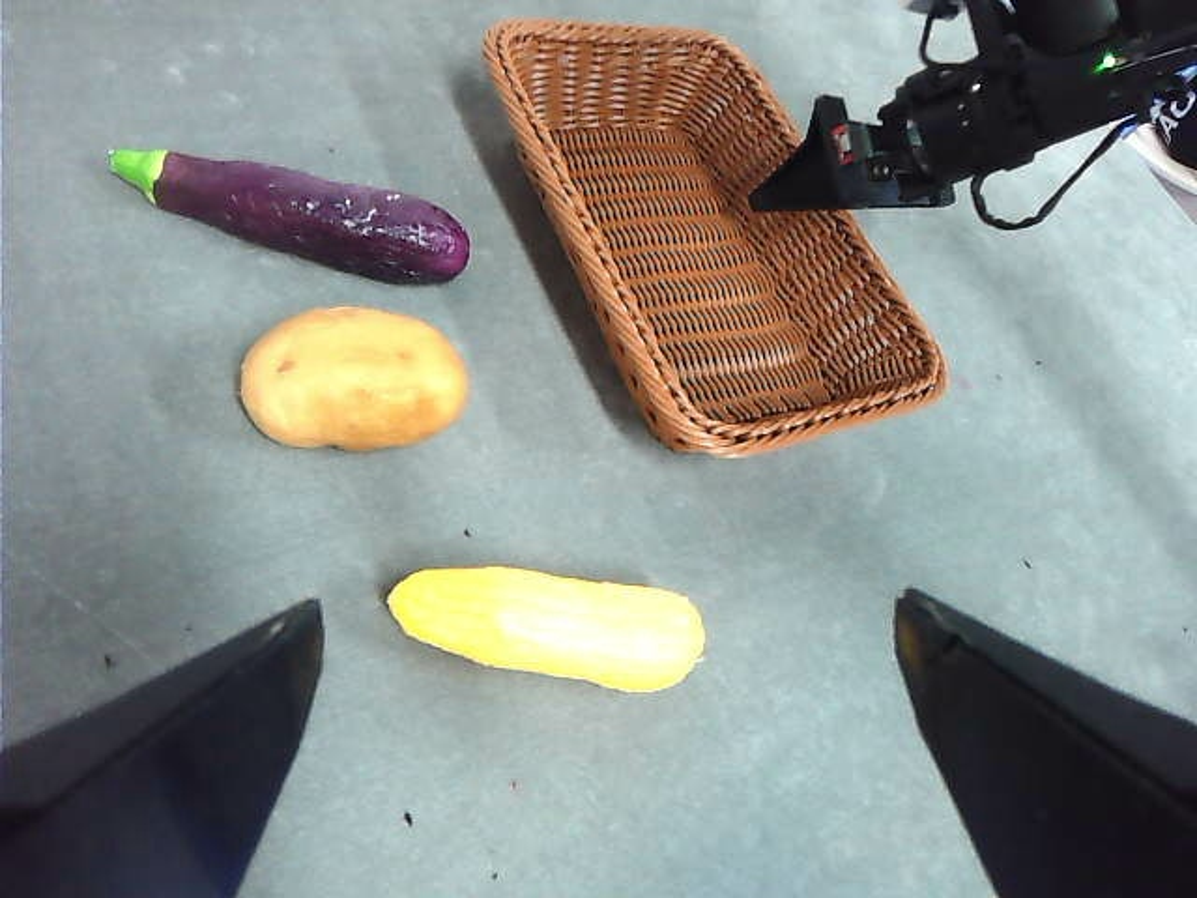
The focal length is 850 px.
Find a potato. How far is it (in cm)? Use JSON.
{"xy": [350, 378], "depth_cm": 35.0}
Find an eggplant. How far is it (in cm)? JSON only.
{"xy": [371, 232], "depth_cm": 41.8}
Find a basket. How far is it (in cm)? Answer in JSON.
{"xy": [762, 332], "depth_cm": 52.5}
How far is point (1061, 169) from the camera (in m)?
0.809
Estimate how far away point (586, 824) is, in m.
0.346
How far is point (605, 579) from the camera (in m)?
0.406
